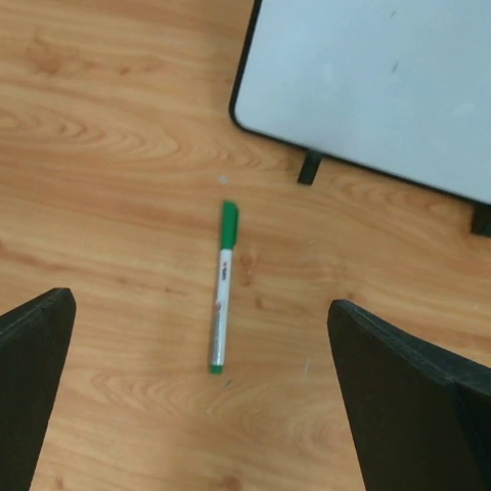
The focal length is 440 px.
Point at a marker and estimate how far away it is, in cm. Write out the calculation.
Position in the image: (230, 210)
Endpoints: (216, 374), (231, 201)
Size in the image = sqrt((231 - 216)**2 + (374 - 201)**2) = 174 px
Physical size ~ 14.1 cm
Depth = focal length * physical size / size in the image = 440 * 14.1 / 174 = 35.7 cm
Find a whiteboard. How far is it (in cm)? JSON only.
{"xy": [456, 92], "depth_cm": 30.8}
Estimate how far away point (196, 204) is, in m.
0.381
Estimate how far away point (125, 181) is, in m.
0.383
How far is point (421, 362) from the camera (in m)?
0.088
